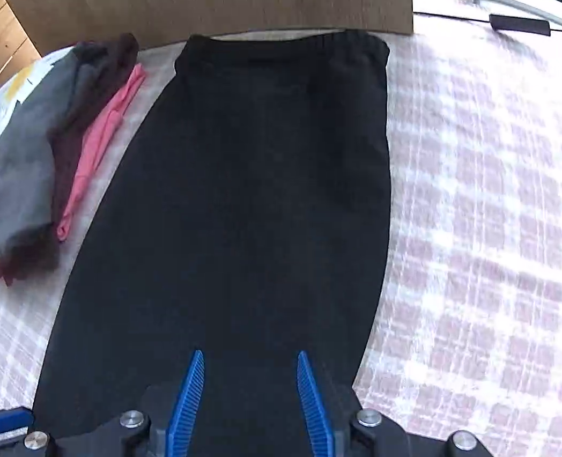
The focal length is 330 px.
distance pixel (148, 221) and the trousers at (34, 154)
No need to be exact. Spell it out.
Thirteen centimetres
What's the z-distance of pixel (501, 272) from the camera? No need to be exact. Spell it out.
Seventeen centimetres
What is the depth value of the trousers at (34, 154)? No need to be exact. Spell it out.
Twenty-two centimetres
